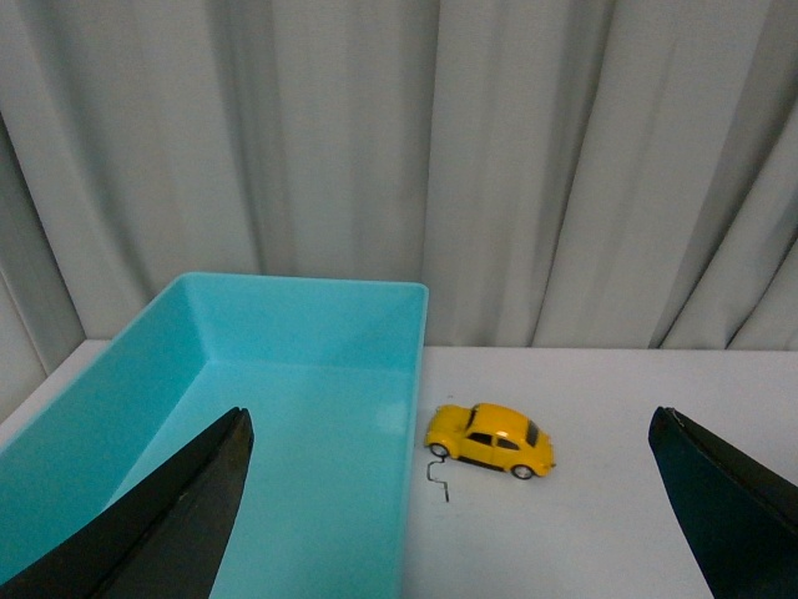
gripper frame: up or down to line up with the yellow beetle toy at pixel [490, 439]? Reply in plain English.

For pointing at the yellow beetle toy at pixel [490, 439], the required vertical shift in the gripper's frame is down.

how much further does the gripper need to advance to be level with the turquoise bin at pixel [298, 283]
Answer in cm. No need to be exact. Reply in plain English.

The approach depth from the fingertips to the turquoise bin at pixel [298, 283] is about 34 cm.

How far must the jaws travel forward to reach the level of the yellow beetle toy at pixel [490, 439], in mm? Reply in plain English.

Along the gripper's pointing direction, the yellow beetle toy at pixel [490, 439] lies ahead of the fingertips by 215 mm.

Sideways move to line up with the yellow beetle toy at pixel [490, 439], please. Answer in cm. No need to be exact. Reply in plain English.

Relative to the jaws, the side-to-side position of the yellow beetle toy at pixel [490, 439] is 7 cm to the right.

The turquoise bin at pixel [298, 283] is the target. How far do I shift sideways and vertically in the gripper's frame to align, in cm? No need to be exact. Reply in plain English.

To center the turquoise bin at pixel [298, 283] on the tool axis, the gripper moves 10 cm to the left and 15 cm down.

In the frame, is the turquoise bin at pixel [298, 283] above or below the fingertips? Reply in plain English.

The turquoise bin at pixel [298, 283] appears above the fingertips in the frame.

